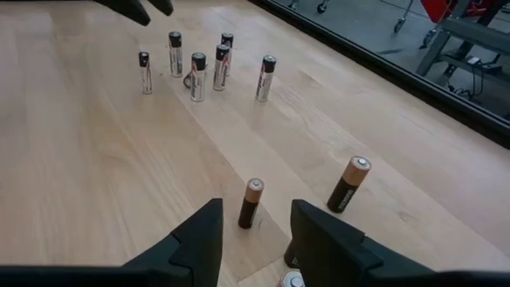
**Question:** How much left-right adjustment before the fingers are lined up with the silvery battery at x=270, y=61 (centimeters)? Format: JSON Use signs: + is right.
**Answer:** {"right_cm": 2.6}

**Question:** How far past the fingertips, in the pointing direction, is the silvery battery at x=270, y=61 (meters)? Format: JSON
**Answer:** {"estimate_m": 0.206}

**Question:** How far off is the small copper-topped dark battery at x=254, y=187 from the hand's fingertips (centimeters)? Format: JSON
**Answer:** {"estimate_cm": 5.7}

